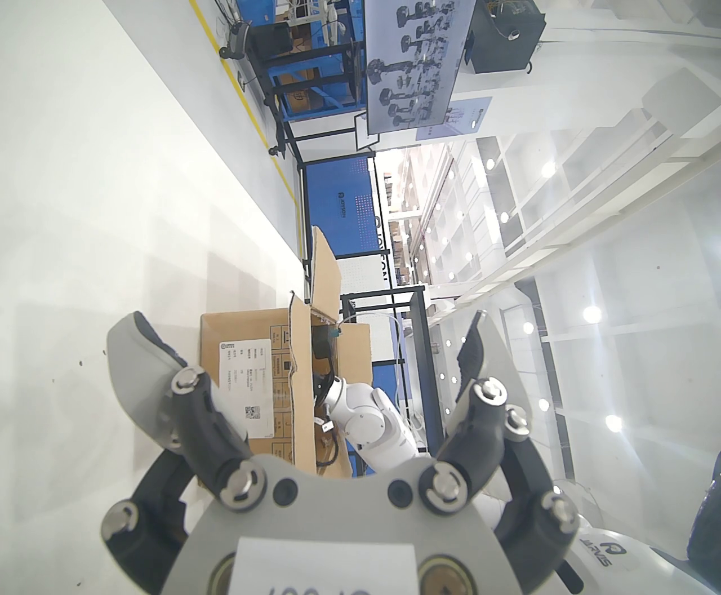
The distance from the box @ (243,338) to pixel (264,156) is 262 centimeters.
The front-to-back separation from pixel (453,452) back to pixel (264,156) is 242 centimeters.
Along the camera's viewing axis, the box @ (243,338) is 37 centimeters out.
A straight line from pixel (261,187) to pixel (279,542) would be 264 centimeters long.
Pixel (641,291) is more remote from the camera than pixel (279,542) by 333 centimeters.
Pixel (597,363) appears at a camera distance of 383 centimeters.
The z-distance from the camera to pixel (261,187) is 236 centimeters.
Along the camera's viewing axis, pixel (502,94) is 299 centimeters out.
